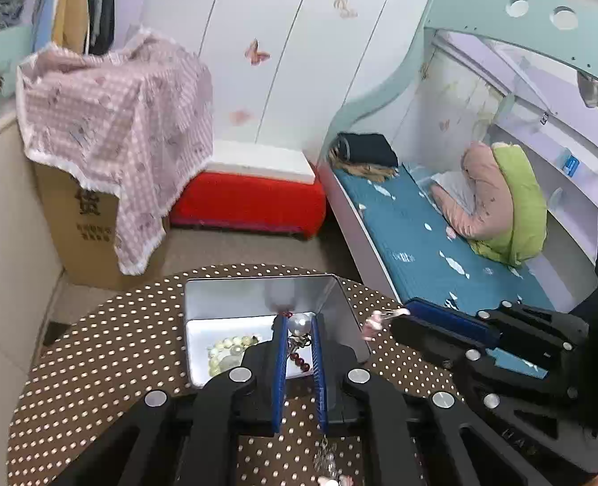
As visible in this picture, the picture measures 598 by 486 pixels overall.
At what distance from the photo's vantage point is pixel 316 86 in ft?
4.263

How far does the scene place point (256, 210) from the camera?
1.337m

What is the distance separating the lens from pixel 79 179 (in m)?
0.560

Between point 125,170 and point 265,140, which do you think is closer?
point 125,170

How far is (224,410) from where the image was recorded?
5.8 cm

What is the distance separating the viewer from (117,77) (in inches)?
19.32

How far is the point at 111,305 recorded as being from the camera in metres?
0.238

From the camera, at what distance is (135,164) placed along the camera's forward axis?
59.1 cm

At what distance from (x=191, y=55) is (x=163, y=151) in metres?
0.532

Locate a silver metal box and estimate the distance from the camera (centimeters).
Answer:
[265, 294], 25.9 centimeters

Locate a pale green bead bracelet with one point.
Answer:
(229,350)

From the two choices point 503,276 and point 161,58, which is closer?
point 161,58

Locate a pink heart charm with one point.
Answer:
[374, 323]

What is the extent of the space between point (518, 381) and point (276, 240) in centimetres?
144.0

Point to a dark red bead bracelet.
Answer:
[301, 362]

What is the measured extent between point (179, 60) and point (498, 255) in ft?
5.704

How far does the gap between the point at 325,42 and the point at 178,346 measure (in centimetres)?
146.1

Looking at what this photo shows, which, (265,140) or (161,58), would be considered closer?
(161,58)

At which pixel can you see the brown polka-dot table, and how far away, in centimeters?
[114,356], 20.1 centimeters

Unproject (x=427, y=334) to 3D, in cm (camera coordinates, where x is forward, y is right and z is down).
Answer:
(12.7, 6.7, 4.7)

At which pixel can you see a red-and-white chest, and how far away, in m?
(252, 196), 1.274 m

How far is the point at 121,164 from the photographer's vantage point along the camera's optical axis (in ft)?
1.924

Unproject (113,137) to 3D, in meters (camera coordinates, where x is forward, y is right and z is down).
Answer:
(0.547, -0.471, -0.274)
